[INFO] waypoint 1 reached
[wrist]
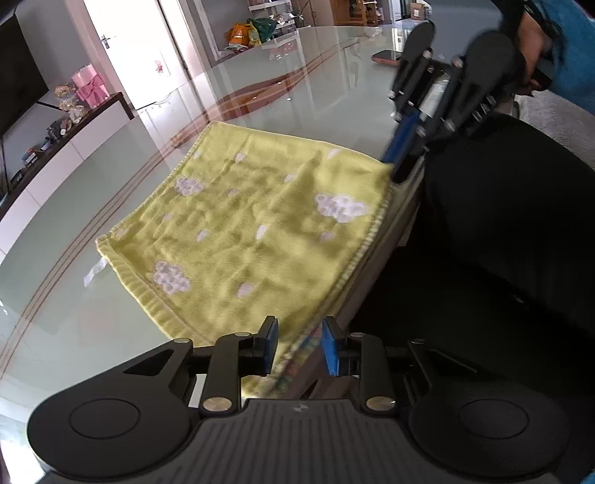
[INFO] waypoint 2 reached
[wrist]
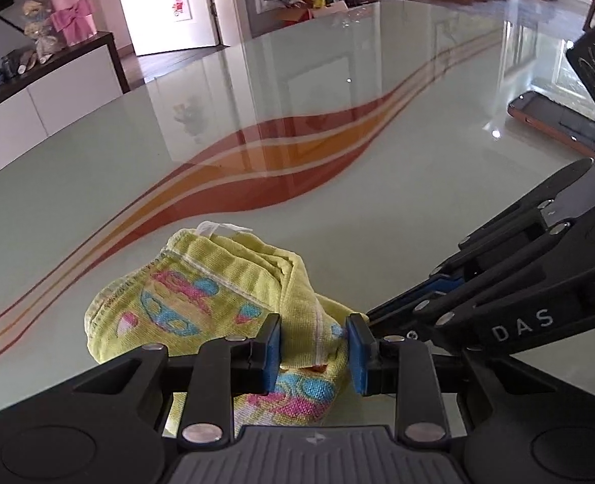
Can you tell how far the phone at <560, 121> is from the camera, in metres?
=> Close to 0.289 meters.
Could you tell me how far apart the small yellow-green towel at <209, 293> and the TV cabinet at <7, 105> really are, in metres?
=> Around 1.481 meters.
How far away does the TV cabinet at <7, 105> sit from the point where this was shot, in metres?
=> Around 1.053 meters.
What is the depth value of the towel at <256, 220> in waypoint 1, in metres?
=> It's roughly 0.223 meters from the lens.
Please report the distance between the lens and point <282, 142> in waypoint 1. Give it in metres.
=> Somewhere near 0.265 meters.
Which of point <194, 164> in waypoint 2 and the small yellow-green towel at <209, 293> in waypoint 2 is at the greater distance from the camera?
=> Point <194, 164> in waypoint 2.
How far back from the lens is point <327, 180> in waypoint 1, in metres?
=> Looks like 0.231 meters.
